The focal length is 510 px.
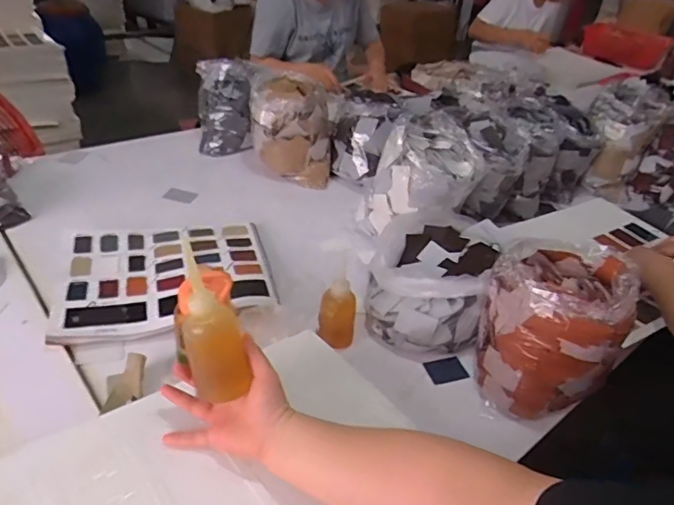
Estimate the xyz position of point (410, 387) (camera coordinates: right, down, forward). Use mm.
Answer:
(121, 220, 842)

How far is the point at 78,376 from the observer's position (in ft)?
2.47

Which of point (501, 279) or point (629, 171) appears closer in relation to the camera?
point (501, 279)

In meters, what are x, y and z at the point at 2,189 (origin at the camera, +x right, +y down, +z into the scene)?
(-0.657, -0.124, 1.009)

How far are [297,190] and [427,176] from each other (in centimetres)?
41.0

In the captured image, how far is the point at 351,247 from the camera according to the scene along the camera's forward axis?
1074mm

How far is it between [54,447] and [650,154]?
55.64 inches

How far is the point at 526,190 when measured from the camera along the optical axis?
1274 mm

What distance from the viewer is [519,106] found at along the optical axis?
126.9 centimetres

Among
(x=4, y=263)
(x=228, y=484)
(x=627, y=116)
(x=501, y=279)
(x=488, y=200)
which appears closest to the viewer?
(x=228, y=484)

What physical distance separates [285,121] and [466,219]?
1.609 ft

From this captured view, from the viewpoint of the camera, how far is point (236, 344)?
0.55m

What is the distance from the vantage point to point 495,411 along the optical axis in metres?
0.80

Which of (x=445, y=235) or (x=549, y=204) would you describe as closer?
(x=445, y=235)

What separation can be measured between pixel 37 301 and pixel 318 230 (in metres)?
0.56

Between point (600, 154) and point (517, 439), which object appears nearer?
point (517, 439)

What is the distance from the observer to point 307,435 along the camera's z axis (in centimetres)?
51.0

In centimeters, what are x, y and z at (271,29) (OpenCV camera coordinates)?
(-21.6, -73.2, 168.8)

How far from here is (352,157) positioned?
1281 mm

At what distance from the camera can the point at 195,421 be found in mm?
572

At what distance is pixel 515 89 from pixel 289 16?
0.78m

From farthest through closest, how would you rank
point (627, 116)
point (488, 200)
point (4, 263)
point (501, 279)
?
point (627, 116) → point (488, 200) → point (4, 263) → point (501, 279)

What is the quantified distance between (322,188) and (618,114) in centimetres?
77.0
